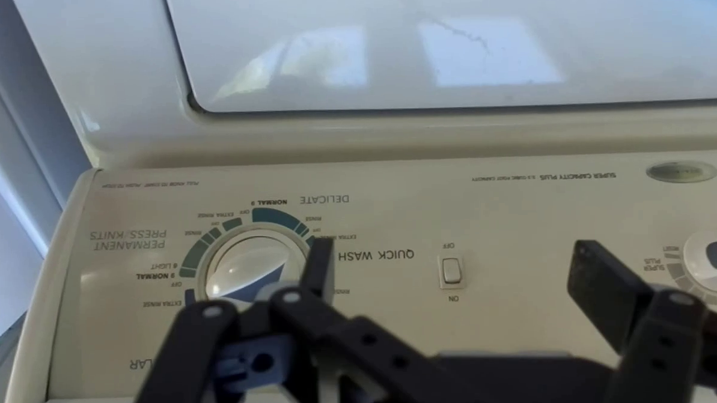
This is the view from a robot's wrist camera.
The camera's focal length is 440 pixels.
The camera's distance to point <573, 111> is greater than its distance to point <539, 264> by forty-seven millimetres.
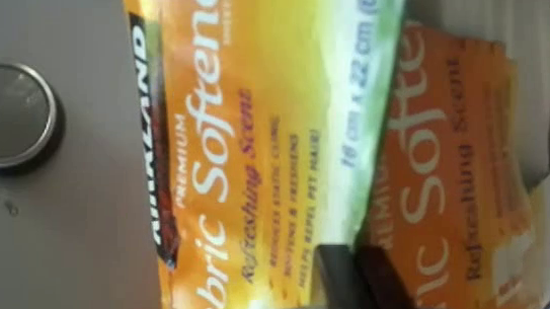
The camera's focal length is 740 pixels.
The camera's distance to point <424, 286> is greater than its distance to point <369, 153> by thirty-two millimetres.
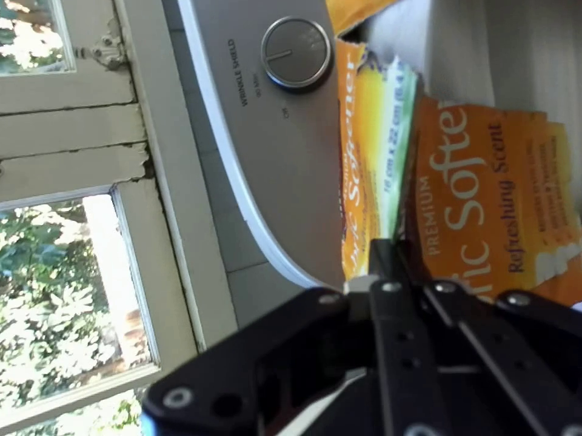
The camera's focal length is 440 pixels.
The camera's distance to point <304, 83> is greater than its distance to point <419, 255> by one hundred fifty-five millimetres.
